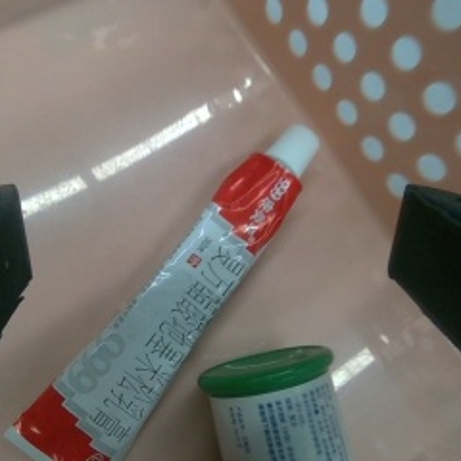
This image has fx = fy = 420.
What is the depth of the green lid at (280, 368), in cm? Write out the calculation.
True size: about 3.7 cm
Opposite edges: (201, 387), (334, 356)
Size in the image = sqrt((334 - 201)^2 + (387 - 356)^2) = 137 px
Depth = focal length * true size / size in the image = 420 * 3.7 / 137 = 11.3 cm
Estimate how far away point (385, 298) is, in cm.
15.1
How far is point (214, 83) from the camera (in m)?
0.161
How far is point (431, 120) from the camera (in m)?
0.116
